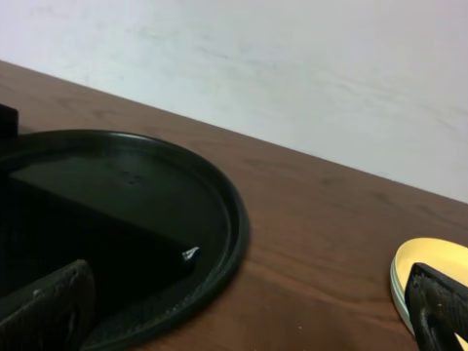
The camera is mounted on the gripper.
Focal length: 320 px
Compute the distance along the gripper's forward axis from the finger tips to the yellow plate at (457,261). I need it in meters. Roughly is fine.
0.24m

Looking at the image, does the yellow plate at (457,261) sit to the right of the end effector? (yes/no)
Yes

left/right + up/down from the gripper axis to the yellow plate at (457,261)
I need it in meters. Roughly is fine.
0.26m to the right and 0.19m down

